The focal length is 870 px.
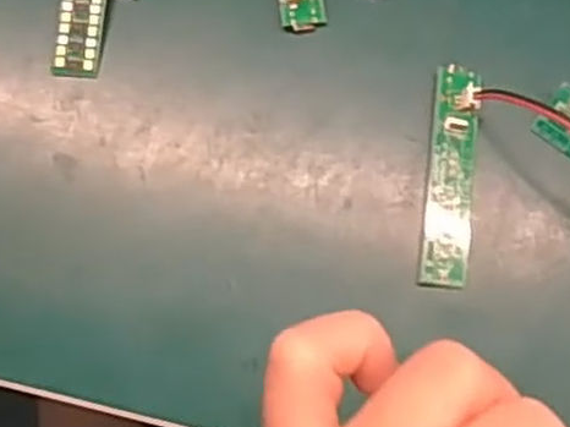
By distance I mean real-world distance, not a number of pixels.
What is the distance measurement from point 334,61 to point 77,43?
102mm

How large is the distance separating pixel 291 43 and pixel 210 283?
0.327 ft

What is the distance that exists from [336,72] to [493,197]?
7.8cm

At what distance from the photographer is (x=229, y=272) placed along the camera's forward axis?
327 millimetres

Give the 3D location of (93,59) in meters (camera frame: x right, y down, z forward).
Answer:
(-0.075, -0.061, 0.344)

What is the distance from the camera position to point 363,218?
327mm

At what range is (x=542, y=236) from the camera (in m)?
0.325

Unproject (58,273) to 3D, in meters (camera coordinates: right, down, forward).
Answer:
(-0.082, 0.021, 0.325)

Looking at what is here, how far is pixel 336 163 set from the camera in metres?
0.333

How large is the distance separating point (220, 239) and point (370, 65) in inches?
3.56

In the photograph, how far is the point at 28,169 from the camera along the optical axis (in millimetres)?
336

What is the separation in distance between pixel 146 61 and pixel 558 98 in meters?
0.163

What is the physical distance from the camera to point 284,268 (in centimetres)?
32.7

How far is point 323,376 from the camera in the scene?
180 mm

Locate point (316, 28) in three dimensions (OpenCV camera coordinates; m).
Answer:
(0.013, -0.074, 0.344)

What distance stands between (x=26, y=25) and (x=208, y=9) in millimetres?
74

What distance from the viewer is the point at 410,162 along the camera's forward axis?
0.331 metres

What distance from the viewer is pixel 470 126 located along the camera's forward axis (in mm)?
328
